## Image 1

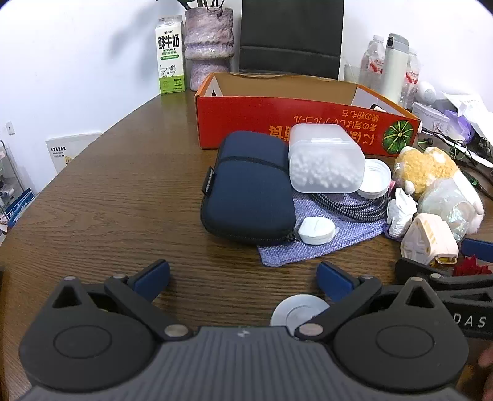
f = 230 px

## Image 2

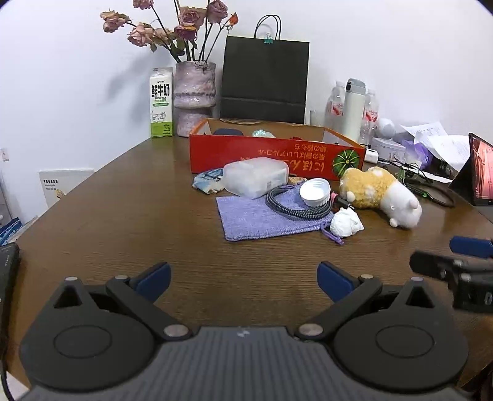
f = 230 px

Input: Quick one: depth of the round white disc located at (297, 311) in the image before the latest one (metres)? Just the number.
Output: 0.130
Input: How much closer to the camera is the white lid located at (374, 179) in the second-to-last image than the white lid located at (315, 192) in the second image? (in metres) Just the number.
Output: 0.094
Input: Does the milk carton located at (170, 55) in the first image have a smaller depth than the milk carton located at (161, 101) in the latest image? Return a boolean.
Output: true
